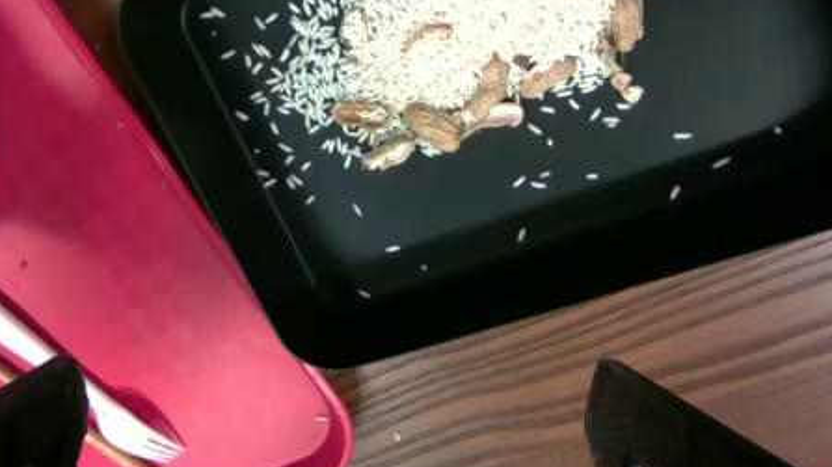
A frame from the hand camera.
From the tips of the fingers, how far forward along the approach axis is the black tray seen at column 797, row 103? -> About 0.157 m
how far left or right do the fingers have to go to be in line with the black tray -> Right by 0.184 m
Would moving the gripper 0.4 m in its pointing direction leave it still before the fork? -> No
Which way to the fork from the tool tip, left or right? -> Left
How far above or below the gripper's pointing line does the fork sit in the in-hand camera? -> Down by 0.212 m
